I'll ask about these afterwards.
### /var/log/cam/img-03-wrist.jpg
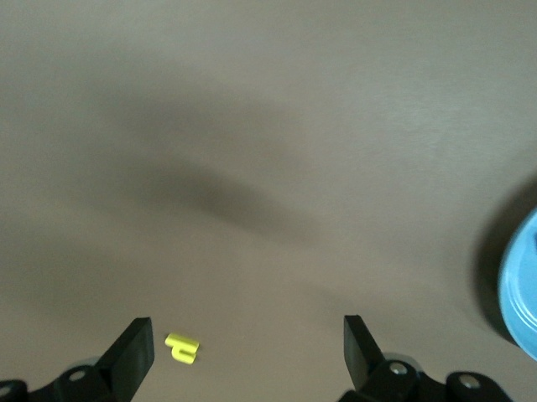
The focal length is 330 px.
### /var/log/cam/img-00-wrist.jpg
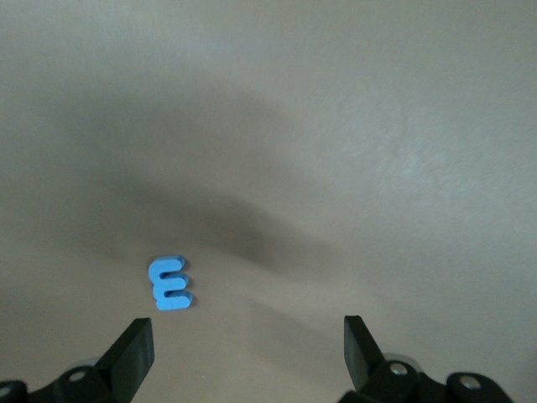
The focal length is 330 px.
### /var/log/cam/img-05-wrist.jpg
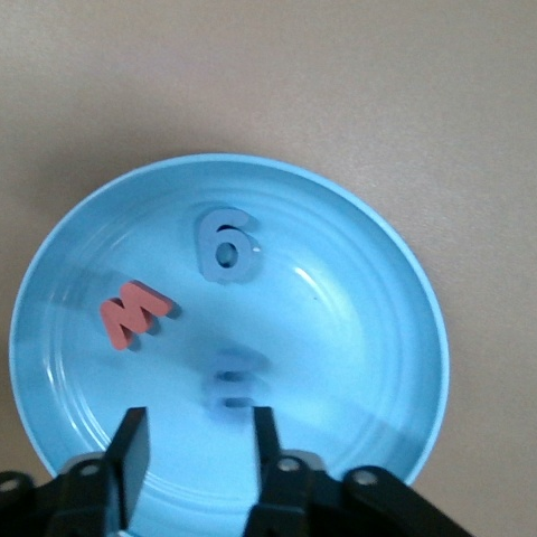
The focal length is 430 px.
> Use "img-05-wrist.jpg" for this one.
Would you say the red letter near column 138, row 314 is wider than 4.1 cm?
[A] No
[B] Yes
[A] No
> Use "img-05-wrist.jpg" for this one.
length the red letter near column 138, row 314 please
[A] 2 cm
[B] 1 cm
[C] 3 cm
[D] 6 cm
[C] 3 cm
